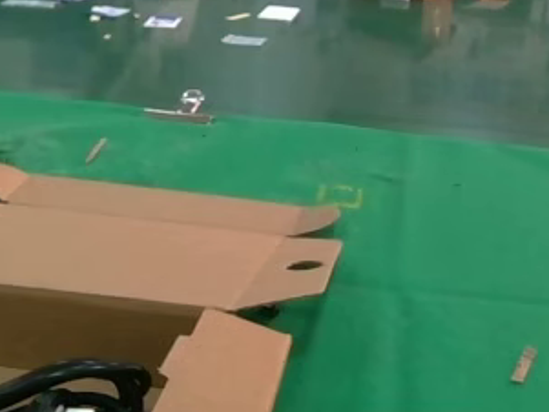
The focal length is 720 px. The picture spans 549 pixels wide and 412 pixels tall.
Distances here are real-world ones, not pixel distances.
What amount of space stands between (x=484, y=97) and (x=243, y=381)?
2.64 m

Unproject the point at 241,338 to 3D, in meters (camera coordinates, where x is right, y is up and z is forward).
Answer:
(-0.016, -0.068, 0.388)

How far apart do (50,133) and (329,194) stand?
0.29 m

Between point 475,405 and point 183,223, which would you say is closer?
point 475,405

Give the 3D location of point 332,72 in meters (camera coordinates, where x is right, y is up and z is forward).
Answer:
(0.249, 0.570, 3.001)

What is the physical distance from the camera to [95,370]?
385mm

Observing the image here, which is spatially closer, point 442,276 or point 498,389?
point 498,389

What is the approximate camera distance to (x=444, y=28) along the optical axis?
3.48 metres

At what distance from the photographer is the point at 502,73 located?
3002 mm

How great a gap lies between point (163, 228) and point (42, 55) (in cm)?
272.8

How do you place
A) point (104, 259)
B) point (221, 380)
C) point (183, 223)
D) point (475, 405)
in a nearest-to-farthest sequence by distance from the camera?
point (221, 380) → point (475, 405) → point (104, 259) → point (183, 223)

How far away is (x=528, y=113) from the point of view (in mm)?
2672

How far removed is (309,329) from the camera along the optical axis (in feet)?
1.56

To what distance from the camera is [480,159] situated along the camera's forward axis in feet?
2.26

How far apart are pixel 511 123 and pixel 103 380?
8.061 feet

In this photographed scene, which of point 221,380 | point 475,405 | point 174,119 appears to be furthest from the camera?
point 174,119

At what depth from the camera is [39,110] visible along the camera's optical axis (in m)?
0.77

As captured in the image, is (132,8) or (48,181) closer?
(48,181)

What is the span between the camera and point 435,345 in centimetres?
46.0

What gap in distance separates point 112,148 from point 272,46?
2612 mm

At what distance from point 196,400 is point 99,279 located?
0.13 metres

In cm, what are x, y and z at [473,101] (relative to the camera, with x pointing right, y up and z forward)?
(79.4, 41.7, 276.8)

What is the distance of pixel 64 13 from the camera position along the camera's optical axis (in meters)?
3.52
